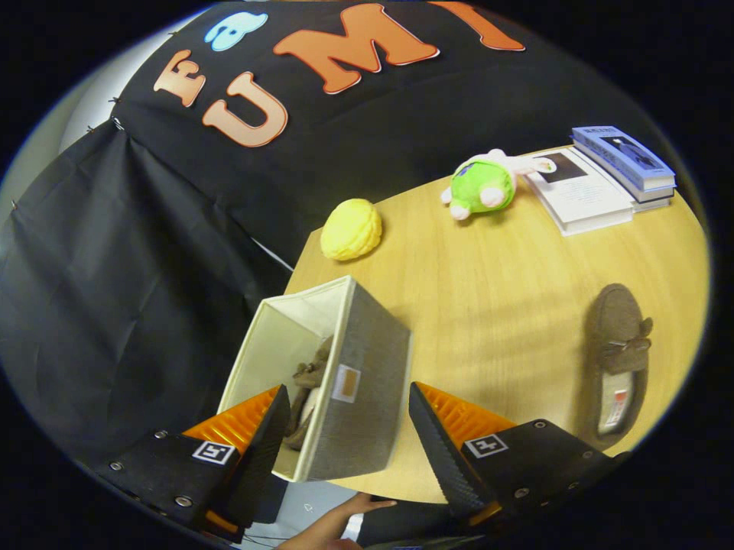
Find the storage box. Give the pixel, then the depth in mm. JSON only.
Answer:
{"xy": [339, 382], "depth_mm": 208}

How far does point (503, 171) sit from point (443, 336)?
13.15 inches

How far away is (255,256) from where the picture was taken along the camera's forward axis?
107.5 centimetres

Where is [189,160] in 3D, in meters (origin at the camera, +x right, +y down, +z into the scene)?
(-0.701, -0.554, 0.725)

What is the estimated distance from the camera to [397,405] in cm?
29.8

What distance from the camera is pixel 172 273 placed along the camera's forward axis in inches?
29.46

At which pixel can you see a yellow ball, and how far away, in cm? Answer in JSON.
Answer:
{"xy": [351, 228], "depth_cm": 55.4}

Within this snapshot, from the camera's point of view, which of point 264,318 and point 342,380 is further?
point 264,318

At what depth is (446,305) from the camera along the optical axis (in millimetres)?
391

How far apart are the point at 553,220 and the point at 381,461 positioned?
50.0 cm

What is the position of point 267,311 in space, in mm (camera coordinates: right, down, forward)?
(-158, 66, 374)

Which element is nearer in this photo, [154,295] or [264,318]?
[264,318]

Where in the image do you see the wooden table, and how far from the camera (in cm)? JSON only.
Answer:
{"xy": [500, 305], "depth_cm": 33.1}

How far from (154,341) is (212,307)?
0.305 metres

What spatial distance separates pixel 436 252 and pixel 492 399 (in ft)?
1.050

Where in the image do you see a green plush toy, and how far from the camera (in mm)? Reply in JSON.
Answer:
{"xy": [485, 186], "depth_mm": 363}

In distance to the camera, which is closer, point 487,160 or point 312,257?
point 487,160

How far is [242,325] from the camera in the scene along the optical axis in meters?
0.972

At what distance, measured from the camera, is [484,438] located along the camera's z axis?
0.069 m

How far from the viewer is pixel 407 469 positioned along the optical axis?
0.229 metres

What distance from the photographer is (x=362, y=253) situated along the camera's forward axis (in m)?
0.577
